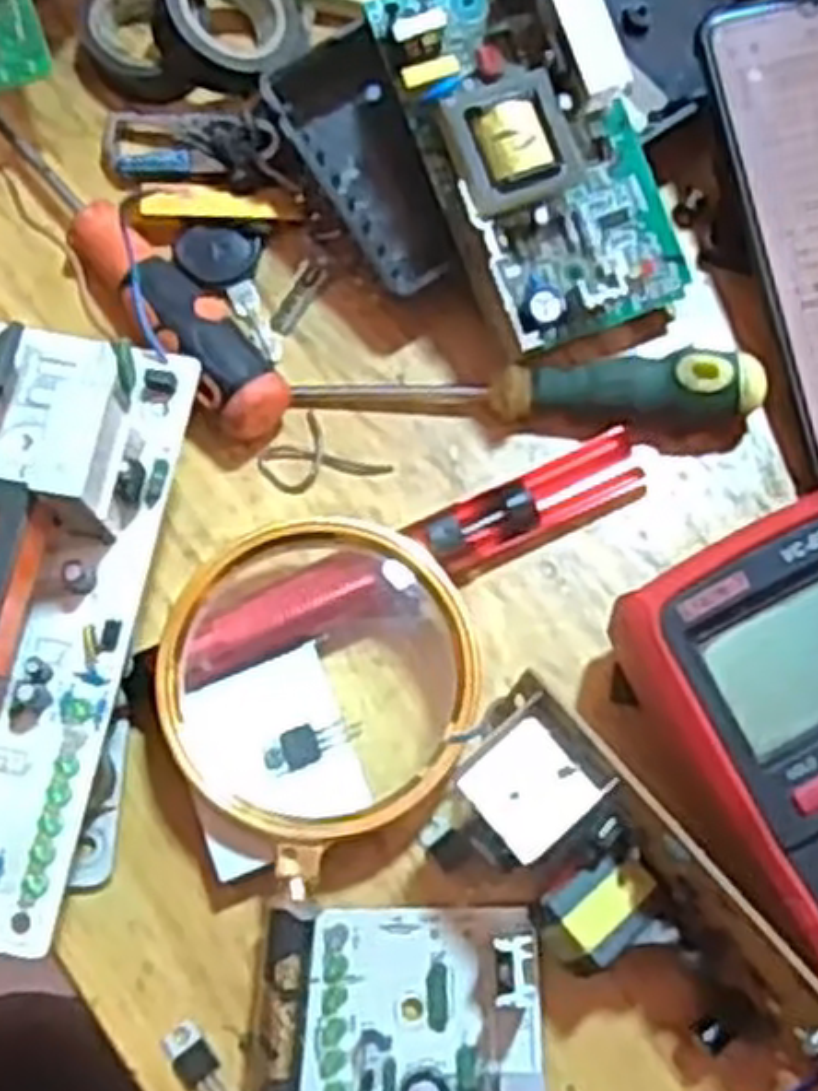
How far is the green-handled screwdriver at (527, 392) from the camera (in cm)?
42.8
